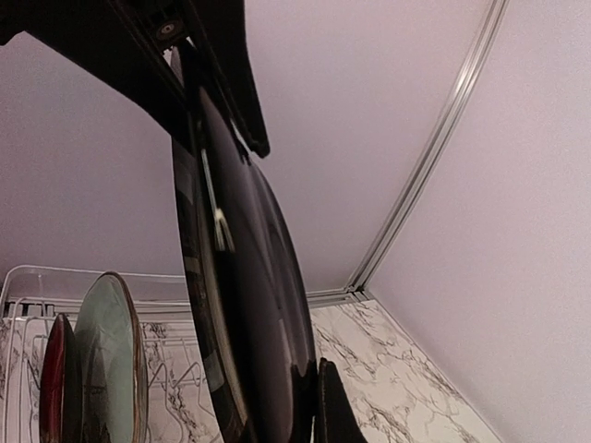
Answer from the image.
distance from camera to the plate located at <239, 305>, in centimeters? 6.1
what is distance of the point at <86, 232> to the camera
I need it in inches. 14.7
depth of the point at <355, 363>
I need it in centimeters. 48.5
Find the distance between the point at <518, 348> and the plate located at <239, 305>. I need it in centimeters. 59.5
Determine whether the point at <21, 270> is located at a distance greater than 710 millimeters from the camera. no
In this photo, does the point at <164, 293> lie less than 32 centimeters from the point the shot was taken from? no
